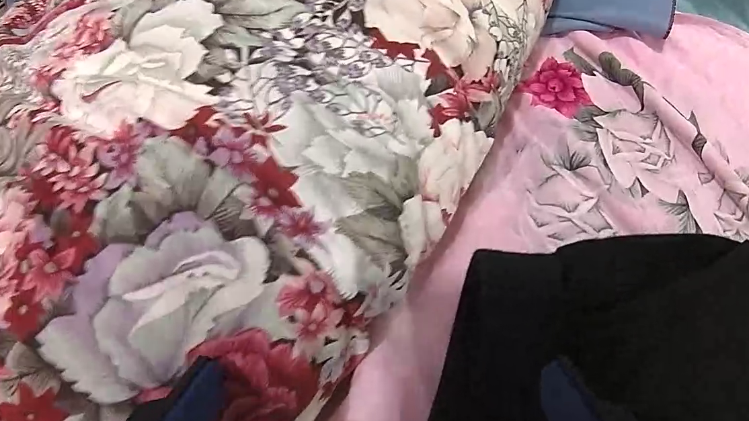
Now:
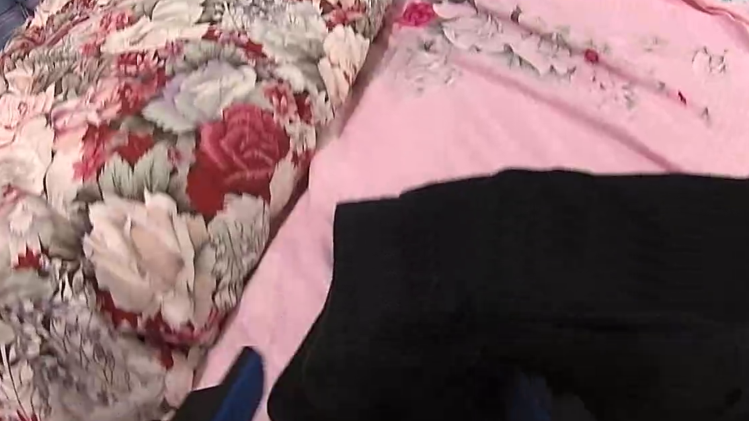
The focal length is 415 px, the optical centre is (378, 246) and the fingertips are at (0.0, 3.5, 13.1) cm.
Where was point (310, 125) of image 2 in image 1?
[365, 333]
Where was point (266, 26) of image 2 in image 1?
[314, 121]
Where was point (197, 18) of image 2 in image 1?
[192, 70]
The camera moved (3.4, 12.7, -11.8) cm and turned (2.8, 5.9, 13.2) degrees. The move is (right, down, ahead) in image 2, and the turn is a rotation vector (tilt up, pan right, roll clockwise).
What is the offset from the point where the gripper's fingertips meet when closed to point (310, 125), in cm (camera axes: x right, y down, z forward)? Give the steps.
Match in image 1: (365, 333)
Lens distortion: small
With the camera's turn undone = (365, 333) rotated by (-2.8, -5.9, -13.2) degrees = (345, 360)
Shift in y = 360 − 125 = 235 px
Pixels from centre = 360 − 246 = 114 px
Depth = (focal length × move down − pixels from centre × move ahead) ÷ shift = (415 × 12.7 − 114 × (-11.8)) ÷ 235 = (5270.5 − (-1345.2)) ÷ 235 = 6615.7 ÷ 235 = 28.2 cm
Right of the camera ≈ -4.8 cm
Down from the camera ≈ -8.5 cm
From the fingertips = (right, down, depth) − fingertips = (-4.8, -8.5, 28.2) − (0.0, 3.5, 13.1) = (-4.8, -12.0, 15.1) cm
Between the fingers? no
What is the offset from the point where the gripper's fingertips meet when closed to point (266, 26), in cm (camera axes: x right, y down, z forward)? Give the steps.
Match in image 1: (314, 121)
Lens distortion: too large to triangulate
Depth by eye ≈ 25.6 cm
Right of the camera ≈ -7.9 cm
Down from the camera ≈ -15.5 cm
From the fingertips = (right, down, depth) − fingertips = (-7.9, -15.5, 25.6) − (0.0, 3.5, 13.1) = (-7.9, -19.0, 12.5) cm
Between the fingers? no
